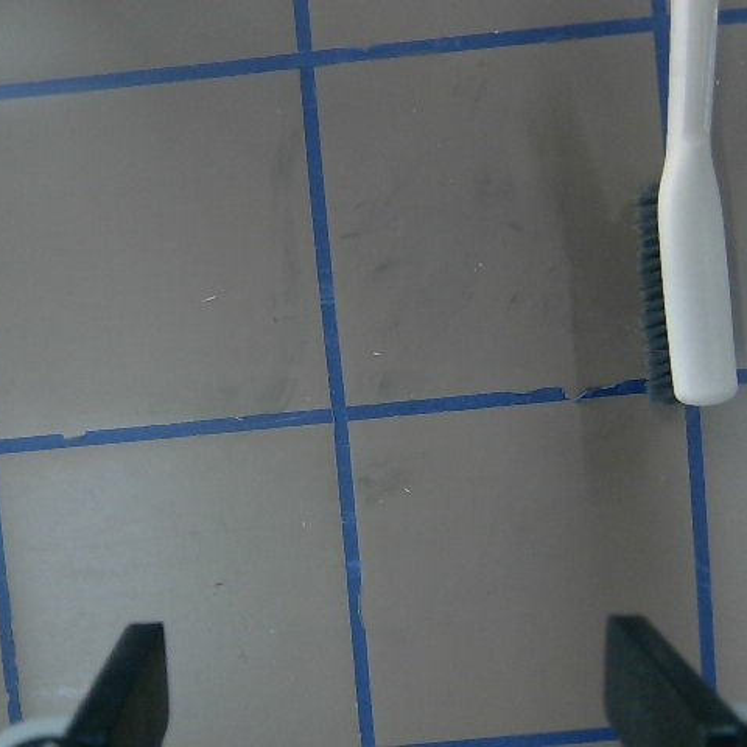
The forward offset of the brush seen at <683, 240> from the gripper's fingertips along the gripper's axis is 27.8 centimeters.
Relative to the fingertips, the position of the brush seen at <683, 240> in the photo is higher.
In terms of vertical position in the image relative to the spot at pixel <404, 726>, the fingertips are further up.
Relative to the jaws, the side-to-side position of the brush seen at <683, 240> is 19.4 centimeters right.
